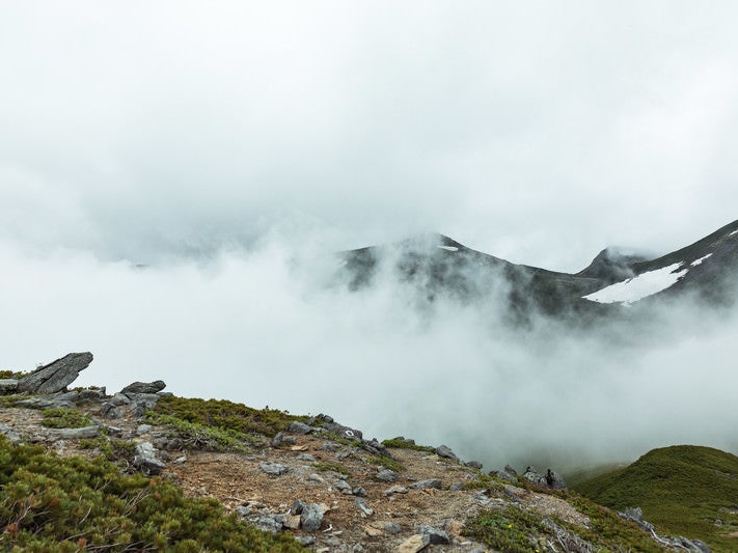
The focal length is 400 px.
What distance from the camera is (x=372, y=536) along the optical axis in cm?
1407

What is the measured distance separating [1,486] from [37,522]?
4.96 feet

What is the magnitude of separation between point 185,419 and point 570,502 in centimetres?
2449

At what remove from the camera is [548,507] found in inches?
856

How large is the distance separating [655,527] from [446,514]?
24.3 metres

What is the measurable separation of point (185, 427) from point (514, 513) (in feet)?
56.6

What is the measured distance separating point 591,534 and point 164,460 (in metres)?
19.8

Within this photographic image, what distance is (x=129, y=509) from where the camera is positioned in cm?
1008

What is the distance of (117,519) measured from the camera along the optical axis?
924 centimetres

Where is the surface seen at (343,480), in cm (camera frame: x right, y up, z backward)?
(-130, -1014, -1964)

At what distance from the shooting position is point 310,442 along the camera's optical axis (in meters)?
26.7

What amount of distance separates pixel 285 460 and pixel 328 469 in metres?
2.56

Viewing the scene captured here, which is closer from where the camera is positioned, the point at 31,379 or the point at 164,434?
the point at 164,434

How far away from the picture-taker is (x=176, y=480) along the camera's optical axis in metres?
15.5

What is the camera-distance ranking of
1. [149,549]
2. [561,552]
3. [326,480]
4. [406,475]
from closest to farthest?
1. [149,549]
2. [561,552]
3. [326,480]
4. [406,475]

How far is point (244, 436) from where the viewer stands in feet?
79.8

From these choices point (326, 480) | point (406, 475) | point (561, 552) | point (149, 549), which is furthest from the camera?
point (406, 475)

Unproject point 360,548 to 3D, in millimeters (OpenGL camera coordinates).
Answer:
(-286, -8994, -13124)

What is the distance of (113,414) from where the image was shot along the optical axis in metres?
24.2

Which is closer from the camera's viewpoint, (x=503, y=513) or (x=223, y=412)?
(x=503, y=513)

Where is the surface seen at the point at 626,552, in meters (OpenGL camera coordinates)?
(11.42, -12.33, -17.81)

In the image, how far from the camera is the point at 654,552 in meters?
19.0
